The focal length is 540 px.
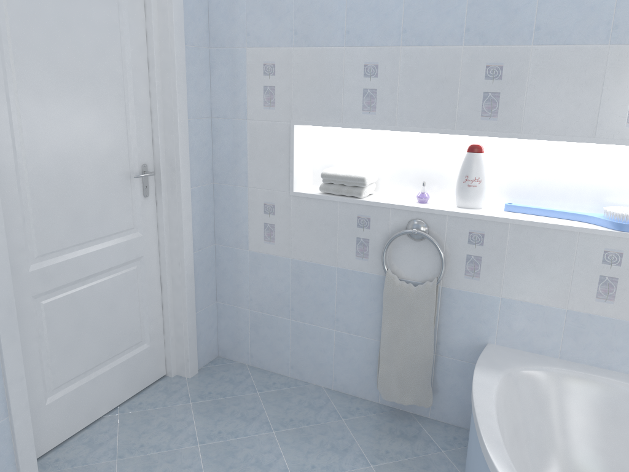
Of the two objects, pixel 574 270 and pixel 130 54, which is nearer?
pixel 574 270

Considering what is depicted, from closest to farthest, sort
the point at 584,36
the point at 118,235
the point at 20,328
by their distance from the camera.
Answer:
1. the point at 584,36
2. the point at 20,328
3. the point at 118,235

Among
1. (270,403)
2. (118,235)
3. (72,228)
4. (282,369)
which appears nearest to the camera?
(72,228)

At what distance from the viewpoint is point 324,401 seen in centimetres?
269

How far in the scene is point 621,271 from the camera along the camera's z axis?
2056 mm

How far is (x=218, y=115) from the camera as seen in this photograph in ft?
8.93

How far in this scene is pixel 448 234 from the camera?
233 centimetres

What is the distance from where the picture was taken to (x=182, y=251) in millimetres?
2687

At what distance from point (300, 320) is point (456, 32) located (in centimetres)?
153

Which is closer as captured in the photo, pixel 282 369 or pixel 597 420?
pixel 597 420

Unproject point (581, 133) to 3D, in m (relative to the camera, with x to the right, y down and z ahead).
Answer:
(0.98, -0.38, 2.01)

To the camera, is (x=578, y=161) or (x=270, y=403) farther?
(x=270, y=403)

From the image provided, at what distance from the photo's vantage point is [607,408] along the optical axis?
2083 millimetres

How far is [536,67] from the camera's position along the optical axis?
203 centimetres

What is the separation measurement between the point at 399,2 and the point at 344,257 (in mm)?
1128

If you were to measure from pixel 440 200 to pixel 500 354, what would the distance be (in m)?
0.72

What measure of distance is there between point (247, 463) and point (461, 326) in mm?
1081

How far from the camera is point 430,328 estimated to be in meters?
2.40

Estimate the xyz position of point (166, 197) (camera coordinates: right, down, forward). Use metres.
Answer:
(-0.72, -0.19, 2.64)

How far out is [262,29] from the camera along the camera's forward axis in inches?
98.5

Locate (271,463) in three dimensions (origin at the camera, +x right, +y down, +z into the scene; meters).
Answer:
(-0.18, 0.94, 2.25)

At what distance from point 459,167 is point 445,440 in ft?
3.99

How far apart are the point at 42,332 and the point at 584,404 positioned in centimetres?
216
